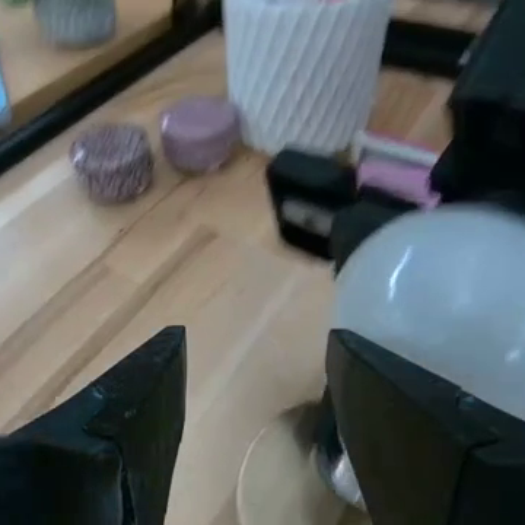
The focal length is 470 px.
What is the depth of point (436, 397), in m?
0.070
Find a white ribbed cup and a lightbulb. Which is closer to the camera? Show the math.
White ribbed cup: pixel (304, 44), depth ≈ 31.2 cm
Lightbulb: pixel (468, 292), depth ≈ 9.8 cm
Comparison: 9.8 < 31.2
Closer: lightbulb
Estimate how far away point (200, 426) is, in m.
0.249
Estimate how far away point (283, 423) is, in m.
0.247
